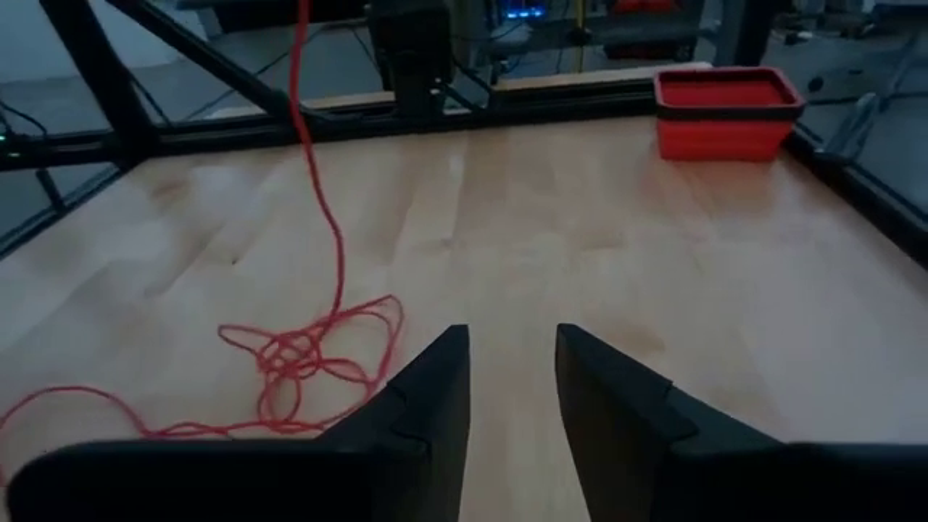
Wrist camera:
Ignoring left-right and up-down, how far ahead of the fingers along the tool axis is the red tray at (730,108)?
Roughly 31.1 cm
The red tray at (730,108), relative to the gripper: left side or right side?
Right
From the end effector's own viewpoint, up or down to point at the red tray at (730,108)?
Up
